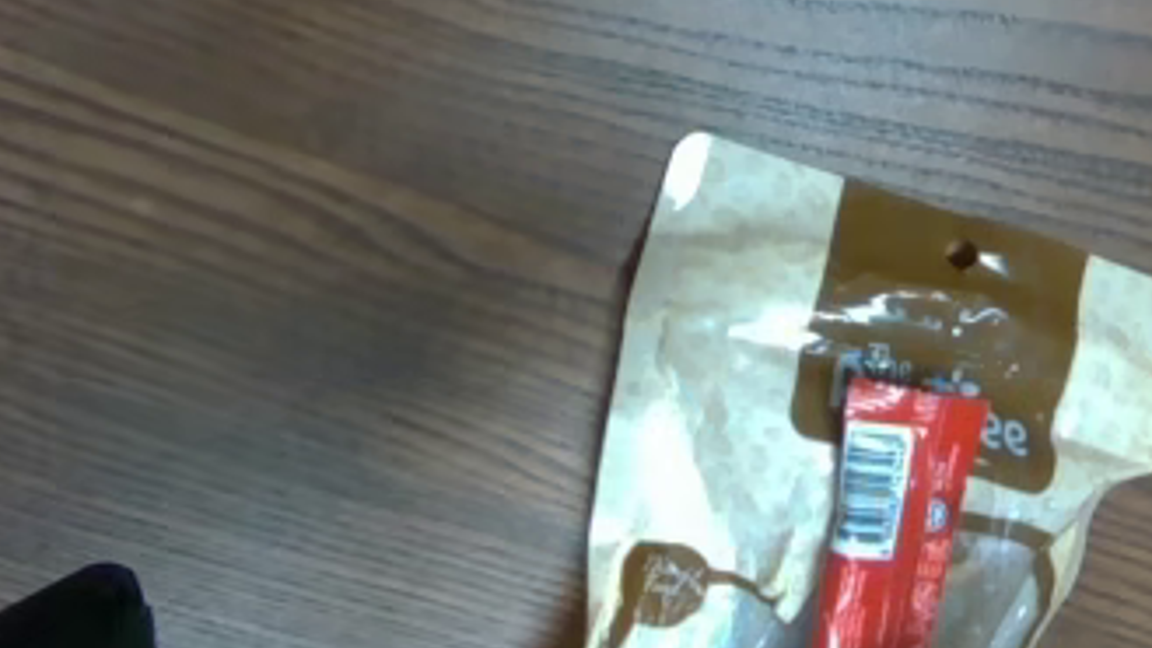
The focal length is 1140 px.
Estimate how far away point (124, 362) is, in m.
0.268
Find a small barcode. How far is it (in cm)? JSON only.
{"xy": [873, 471], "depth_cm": 26.4}
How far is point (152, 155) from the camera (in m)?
0.261
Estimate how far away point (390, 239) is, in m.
0.274
